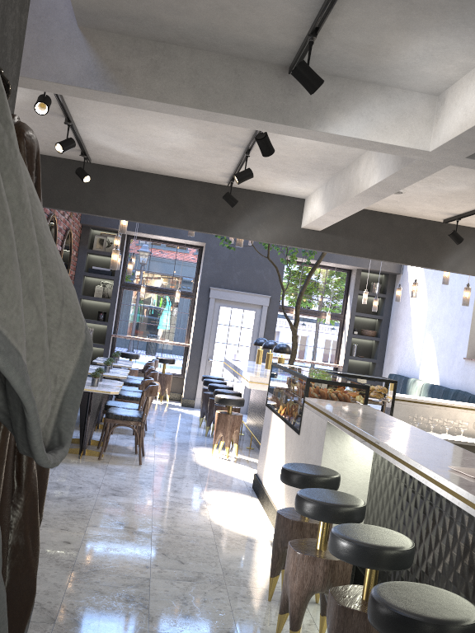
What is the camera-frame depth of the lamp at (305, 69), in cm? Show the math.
Edge pixels: (311, 40), (310, 94)
Physical size across the line of sight ≈ 24.5 cm
Size in pixels = sqrt((311 - 310)^2 + (94 - 40)^2) = 54 px
Focal length ≈ 730 px
Distance = focal length * physical size / size in pixels = 730 * 24.5 / 54 = 331.2 cm
